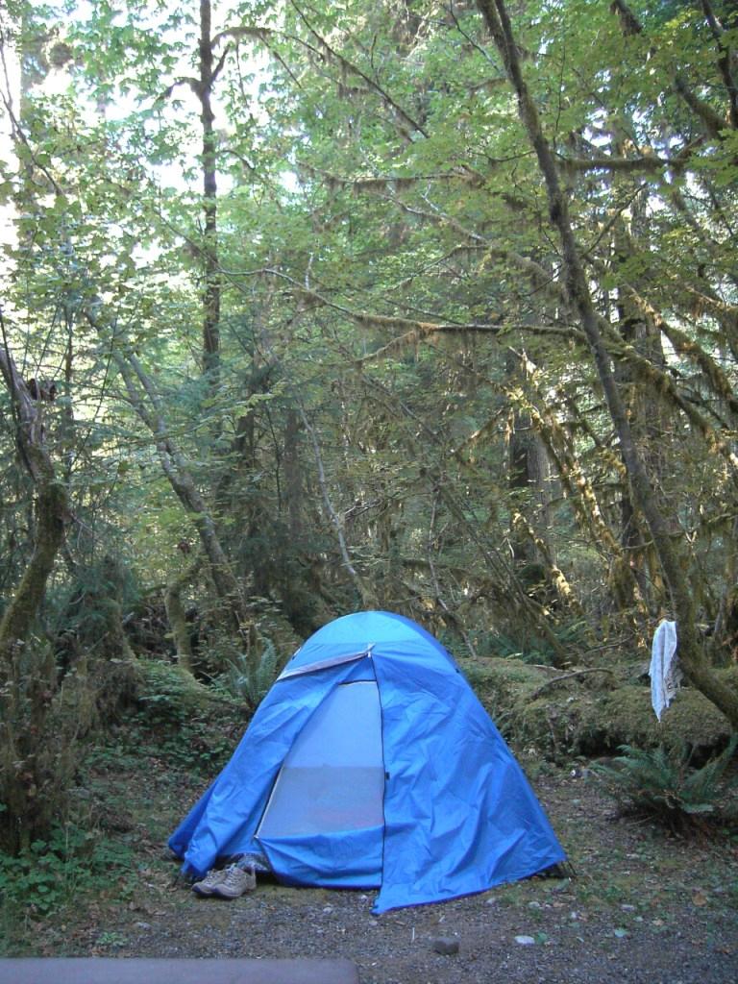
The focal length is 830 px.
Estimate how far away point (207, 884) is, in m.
5.031
